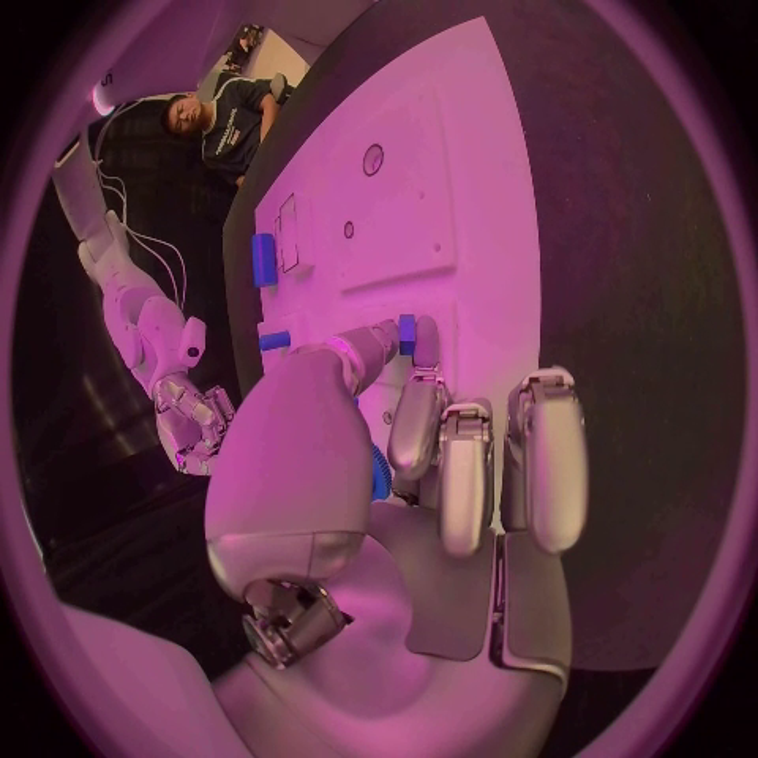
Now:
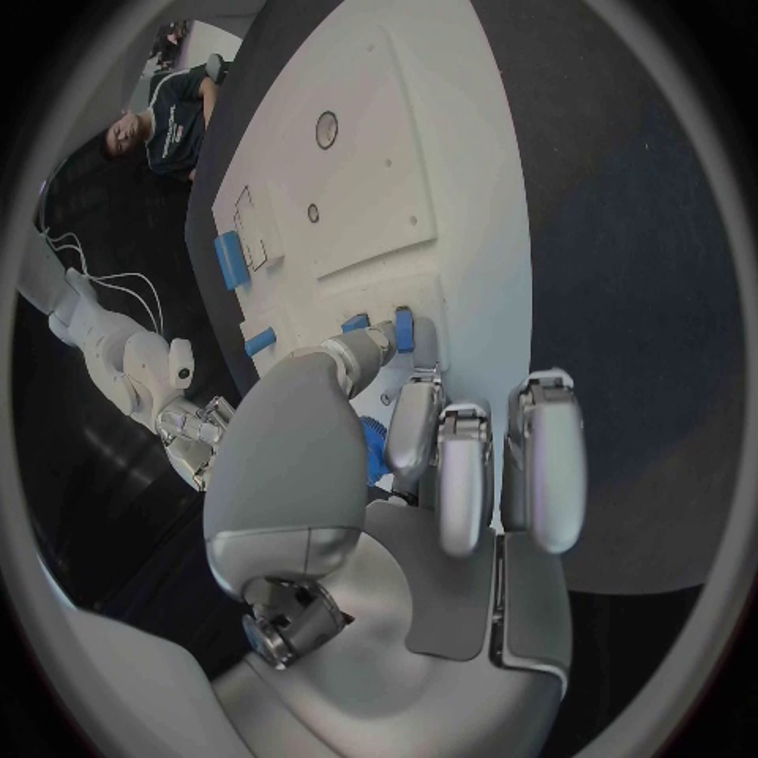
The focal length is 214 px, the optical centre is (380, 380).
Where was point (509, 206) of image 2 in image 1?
[522, 245]
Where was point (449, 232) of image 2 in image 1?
[467, 264]
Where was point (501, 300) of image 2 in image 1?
[510, 331]
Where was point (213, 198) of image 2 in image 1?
[259, 200]
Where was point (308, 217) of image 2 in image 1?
[344, 232]
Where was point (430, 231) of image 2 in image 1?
[451, 258]
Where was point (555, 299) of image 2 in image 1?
[560, 334]
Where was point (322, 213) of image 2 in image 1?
[357, 231]
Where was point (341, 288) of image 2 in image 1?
[363, 303]
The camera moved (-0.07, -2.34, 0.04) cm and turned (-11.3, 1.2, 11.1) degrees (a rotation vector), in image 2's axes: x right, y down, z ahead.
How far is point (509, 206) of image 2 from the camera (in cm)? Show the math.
Same point in image 1: (522, 245)
Lens distortion: too large to triangulate
Depth by eye ≈ 8.3 cm
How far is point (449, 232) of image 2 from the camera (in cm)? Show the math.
Same point in image 1: (467, 264)
Lens distortion: too large to triangulate
Depth by eye ≈ 10.6 cm
